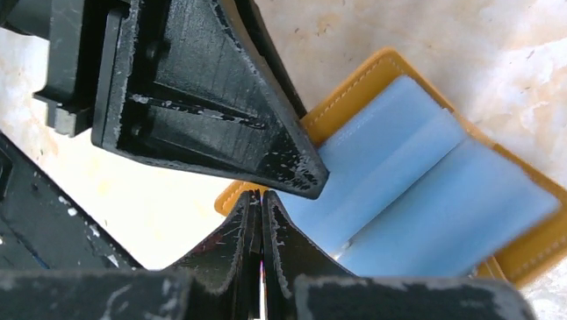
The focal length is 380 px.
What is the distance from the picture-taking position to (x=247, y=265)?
8.7 cm

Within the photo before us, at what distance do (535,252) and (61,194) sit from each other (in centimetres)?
34.2

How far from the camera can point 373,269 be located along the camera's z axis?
0.147 metres

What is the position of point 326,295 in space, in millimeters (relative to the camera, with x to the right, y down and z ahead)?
(4, 12, 33)

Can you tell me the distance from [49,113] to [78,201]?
22.6 cm

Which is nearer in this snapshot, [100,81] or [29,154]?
[100,81]

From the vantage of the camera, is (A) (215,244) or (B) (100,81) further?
(B) (100,81)

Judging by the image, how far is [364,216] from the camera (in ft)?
0.486

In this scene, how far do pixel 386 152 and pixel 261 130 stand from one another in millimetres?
48

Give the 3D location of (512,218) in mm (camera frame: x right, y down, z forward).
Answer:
(79, 20, 134)

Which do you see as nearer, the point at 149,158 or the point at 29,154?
the point at 149,158

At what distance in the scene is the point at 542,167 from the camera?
0.175 m

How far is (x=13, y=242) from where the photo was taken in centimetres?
34.3

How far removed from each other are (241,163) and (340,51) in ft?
0.340

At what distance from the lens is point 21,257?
33.8 cm

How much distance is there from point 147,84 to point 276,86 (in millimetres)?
47

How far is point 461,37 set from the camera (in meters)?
0.190

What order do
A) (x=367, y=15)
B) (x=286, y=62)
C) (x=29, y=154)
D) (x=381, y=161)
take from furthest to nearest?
(x=29, y=154) > (x=286, y=62) > (x=367, y=15) > (x=381, y=161)

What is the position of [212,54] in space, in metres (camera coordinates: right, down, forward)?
(-0.026, -0.038, 0.135)

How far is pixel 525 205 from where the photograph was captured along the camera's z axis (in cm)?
13.4

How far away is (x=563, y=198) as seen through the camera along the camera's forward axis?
140 millimetres

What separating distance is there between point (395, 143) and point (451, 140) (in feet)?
0.069

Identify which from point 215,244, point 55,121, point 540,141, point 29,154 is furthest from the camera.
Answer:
point 29,154
